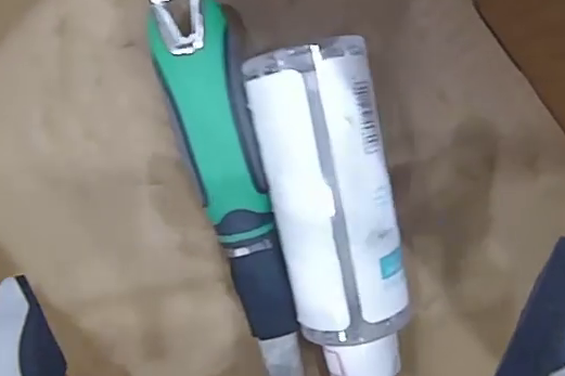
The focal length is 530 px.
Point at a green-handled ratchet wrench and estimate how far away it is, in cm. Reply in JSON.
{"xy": [192, 36], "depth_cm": 16.9}
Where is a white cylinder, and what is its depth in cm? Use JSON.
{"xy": [312, 107], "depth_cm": 15.8}
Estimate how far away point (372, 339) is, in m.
0.178
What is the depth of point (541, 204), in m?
0.199
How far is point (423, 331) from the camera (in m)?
0.215
